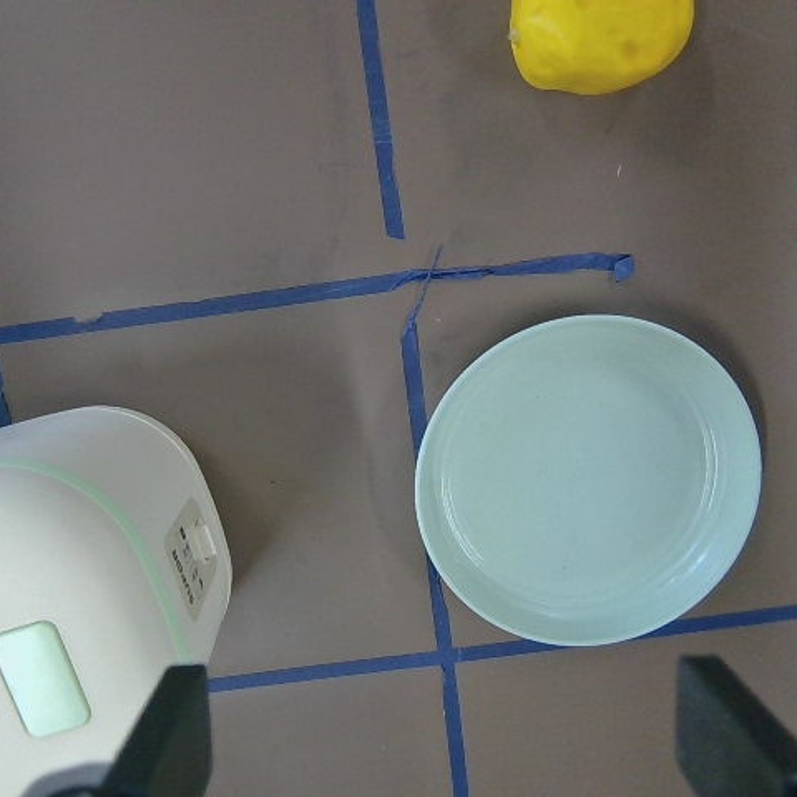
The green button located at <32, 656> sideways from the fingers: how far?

14.2 cm to the left

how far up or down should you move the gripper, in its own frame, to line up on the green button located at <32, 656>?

4.9 cm down

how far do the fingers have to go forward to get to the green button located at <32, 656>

12.2 cm

